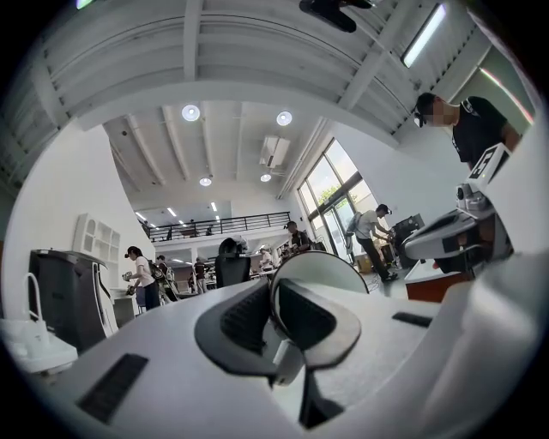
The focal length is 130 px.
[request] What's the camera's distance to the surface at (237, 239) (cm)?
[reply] 108.9 cm
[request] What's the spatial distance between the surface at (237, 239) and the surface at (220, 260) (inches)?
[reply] 9.1 in
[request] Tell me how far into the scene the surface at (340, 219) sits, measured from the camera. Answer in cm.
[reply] 461.1 cm
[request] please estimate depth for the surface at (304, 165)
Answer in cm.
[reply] 580.7 cm
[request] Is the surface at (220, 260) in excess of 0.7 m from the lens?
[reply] Yes
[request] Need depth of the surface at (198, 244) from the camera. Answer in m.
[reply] 5.397 m
